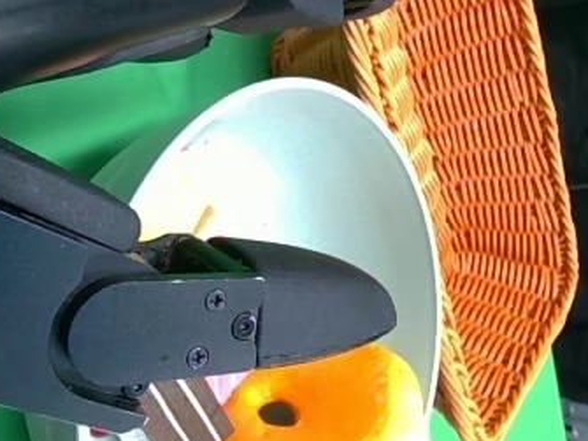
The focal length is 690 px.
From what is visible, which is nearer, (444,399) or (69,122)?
(69,122)

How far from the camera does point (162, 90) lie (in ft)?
1.040

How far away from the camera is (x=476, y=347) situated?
0.470 m

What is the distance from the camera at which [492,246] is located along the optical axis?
517mm

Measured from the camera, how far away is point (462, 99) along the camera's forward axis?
47.4cm

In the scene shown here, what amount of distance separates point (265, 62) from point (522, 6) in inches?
6.94

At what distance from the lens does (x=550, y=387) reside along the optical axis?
717 mm

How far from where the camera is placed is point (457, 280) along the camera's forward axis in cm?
51.6

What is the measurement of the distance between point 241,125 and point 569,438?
3.333 feet

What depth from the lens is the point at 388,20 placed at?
44.9cm

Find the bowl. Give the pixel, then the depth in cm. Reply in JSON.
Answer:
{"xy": [309, 195], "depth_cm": 33.6}

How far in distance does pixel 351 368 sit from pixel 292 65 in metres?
0.165

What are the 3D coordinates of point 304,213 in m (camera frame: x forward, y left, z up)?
(0.341, -0.005, 0.004)

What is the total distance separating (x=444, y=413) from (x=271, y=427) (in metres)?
0.151

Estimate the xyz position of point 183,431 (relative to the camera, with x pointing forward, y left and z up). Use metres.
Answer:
(0.266, 0.043, -0.081)

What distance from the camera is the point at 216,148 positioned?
29.4cm
